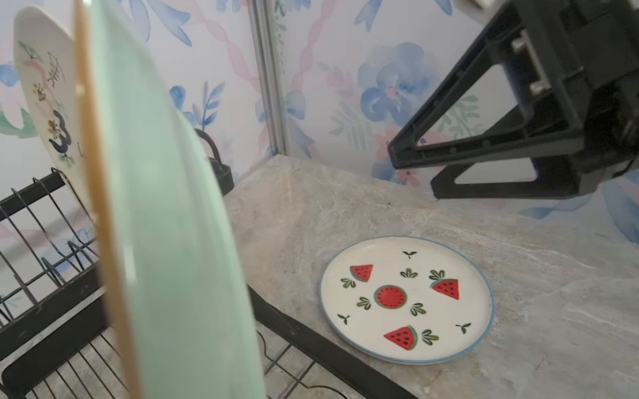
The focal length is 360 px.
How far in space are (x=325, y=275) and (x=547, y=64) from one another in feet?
1.28

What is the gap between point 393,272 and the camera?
21.20 inches

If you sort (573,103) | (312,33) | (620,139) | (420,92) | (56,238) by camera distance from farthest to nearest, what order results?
1. (312,33)
2. (420,92)
3. (56,238)
4. (620,139)
5. (573,103)

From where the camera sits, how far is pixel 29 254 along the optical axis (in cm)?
48.5

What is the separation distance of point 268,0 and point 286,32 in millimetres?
65

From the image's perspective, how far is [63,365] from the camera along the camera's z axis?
1.353ft

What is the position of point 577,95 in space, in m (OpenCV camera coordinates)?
(0.098, -0.036, 0.176)

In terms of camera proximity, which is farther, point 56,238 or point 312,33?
point 312,33

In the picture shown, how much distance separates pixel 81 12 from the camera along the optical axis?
0.06 m

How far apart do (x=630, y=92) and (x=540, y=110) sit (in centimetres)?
3.2

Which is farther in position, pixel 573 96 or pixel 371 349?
pixel 371 349

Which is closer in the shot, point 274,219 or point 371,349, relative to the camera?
point 371,349

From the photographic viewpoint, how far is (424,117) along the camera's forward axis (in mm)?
217

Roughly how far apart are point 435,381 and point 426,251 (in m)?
0.19

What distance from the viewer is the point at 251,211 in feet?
2.30

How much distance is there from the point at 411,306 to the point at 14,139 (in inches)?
23.38

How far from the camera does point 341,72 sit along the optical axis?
0.76 meters

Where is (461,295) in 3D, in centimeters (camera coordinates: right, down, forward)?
(17.3, 11.8, 49.9)

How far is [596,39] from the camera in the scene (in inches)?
7.47

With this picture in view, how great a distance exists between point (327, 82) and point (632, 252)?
1.720ft

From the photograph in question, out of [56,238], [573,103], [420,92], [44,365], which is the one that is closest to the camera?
[573,103]

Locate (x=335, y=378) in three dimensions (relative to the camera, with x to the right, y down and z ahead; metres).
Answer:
(0.016, 0.188, 0.397)

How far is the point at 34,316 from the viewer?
0.19m
